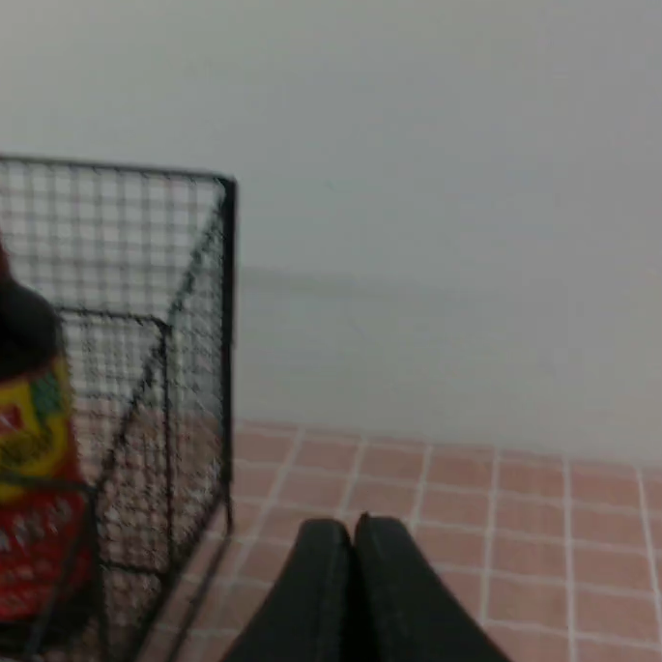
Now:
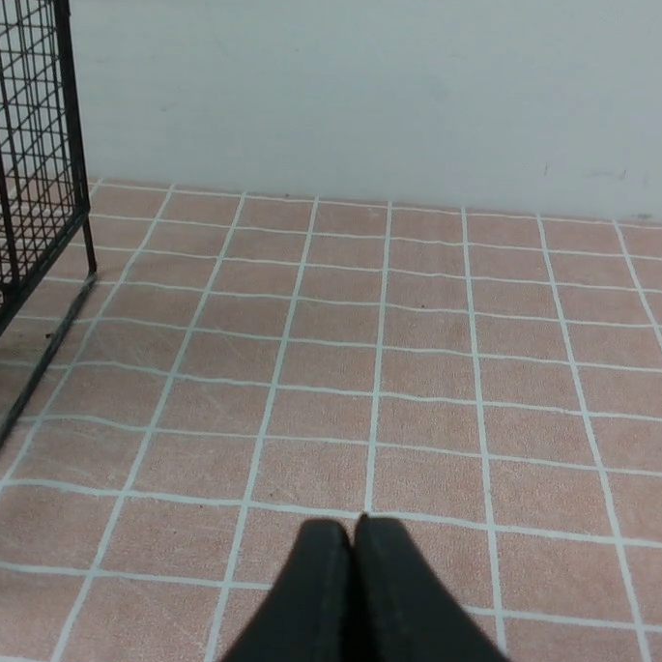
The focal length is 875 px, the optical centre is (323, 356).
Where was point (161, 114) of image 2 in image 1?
[293, 369]
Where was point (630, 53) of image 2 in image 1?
out of view
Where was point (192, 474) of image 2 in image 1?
out of view
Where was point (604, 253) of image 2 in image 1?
out of view
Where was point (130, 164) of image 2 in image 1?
[268, 409]
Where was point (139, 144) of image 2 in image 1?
[272, 392]
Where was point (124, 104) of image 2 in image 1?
[261, 361]
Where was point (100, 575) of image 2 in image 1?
out of view
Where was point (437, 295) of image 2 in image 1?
[538, 564]
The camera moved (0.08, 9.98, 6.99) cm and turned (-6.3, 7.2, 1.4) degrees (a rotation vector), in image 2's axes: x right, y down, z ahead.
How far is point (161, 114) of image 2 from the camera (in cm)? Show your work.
Same point in image 1: (293, 369)
Lens distortion: small
Without the rotation = (293, 369) rotated by (6.3, -7.2, -1.4) degrees = (181, 274)
Disparity in y = 274 - 114 = 160 px
Pixels from centre = 274 - 356 = -82 px
Depth = (focal length * move down - pixels from centre * move ahead) / disparity = (875 * 9.98 - (-82) * 6.99) / 160 = (8732.5 - (-573.18)) / 160 = 9305.68 / 160 = 58.2 cm
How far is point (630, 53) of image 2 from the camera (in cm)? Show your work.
Same point in image 1: out of view, so can't triangulate
Depth ~ 53.2 cm
